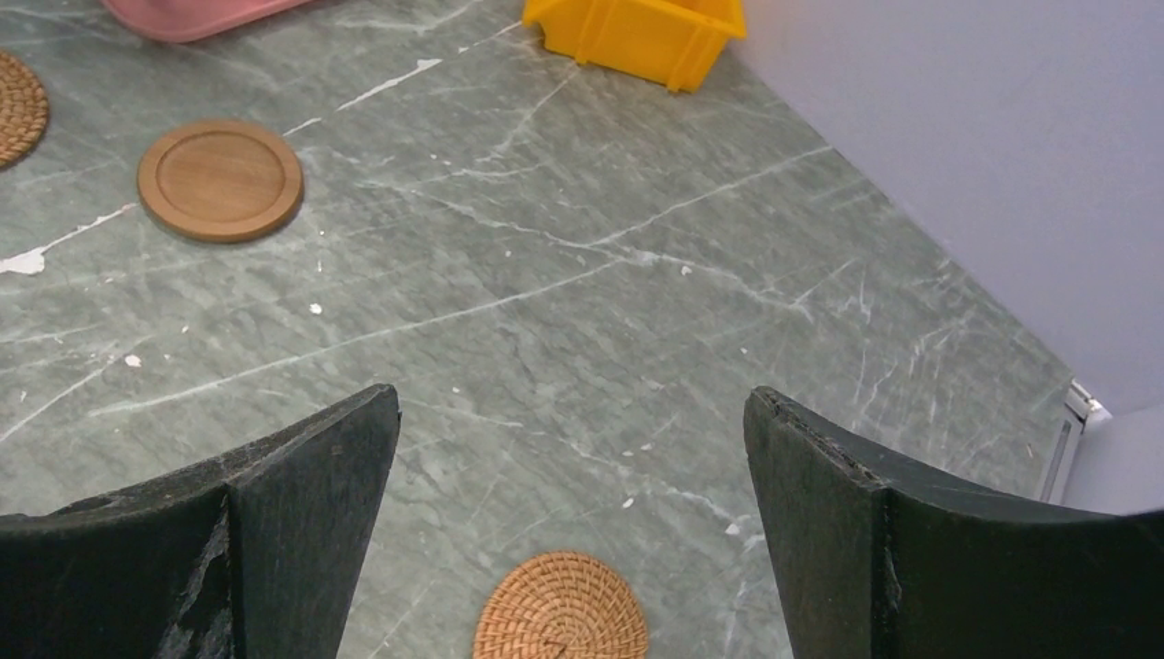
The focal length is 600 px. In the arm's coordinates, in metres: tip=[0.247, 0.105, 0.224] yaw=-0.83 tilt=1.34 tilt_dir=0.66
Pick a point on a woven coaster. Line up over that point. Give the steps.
Woven coaster: pixel (563, 614)
Spot straight below the gripper: (463, 521)
Error right in the picture ≈ 0.059 m
Error up in the picture ≈ -0.048 m
Picture right, in the arm's axes = (cos(yaw), sin(yaw)) = (cos(-0.83), sin(-0.83)) = (0.675, -0.738)
Picture up, in the arm's axes = (-sin(yaw), cos(yaw)) = (0.738, 0.675)
Move = error right × picture right + error up × picture up = 0.059 × (0.675, -0.738) + (-0.048) × (0.738, 0.675) = (0.004, -0.076) m
New position = tip + move = (0.247, 0.105) + (0.004, -0.076) = (0.251, 0.029) m
Distance to move = √(0.004² + (-0.076)²) = 0.076 m
Lined up before moving (within 0.02 m)? 0.076 ≥ 0.02, so no
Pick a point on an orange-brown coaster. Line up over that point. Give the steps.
Orange-brown coaster: pixel (220, 172)
Spot straight below the gripper: (463, 521)
Error right in the picture ≈ -0.171 m
Error up in the picture ≈ 0.201 m
Picture right, in the arm's axes = (cos(yaw), sin(yaw)) = (cos(-0.83), sin(-0.83)) = (0.675, -0.738)
Picture up, in the arm's axes = (-sin(yaw), cos(yaw)) = (0.738, 0.675)
Move = error right × picture right + error up × picture up = -0.171 × (0.675, -0.738) + 0.201 × (0.738, 0.675) = (0.033, 0.262) m
New position = tip + move = (0.247, 0.105) + (0.033, 0.262) = (0.280, 0.367) m
Distance to move = √(0.033² + 0.262²) = 0.264 m
Lined up before moving (within 0.02 m)? 0.264 ≥ 0.02, so no
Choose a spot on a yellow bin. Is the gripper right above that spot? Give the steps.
Yellow bin: pixel (656, 40)
Spot straight below the gripper: (463, 521)
Error right in the picture ≈ 0.119 m
Error up in the picture ≈ 0.388 m
Picture right, in the arm's axes = (cos(yaw), sin(yaw)) = (cos(-0.83), sin(-0.83)) = (0.675, -0.738)
Picture up, in the arm's axes = (-sin(yaw), cos(yaw)) = (0.738, 0.675)
Move = error right × picture right + error up × picture up = 0.119 × (0.675, -0.738) + 0.388 × (0.738, 0.675) = (0.367, 0.174) m
New position = tip + move = (0.247, 0.105) + (0.367, 0.174) = (0.614, 0.279) m
Distance to move = √(0.367² + 0.174²) = 0.406 m
Lined up (within 0.02 m)? 0.406 ≥ 0.02, so no
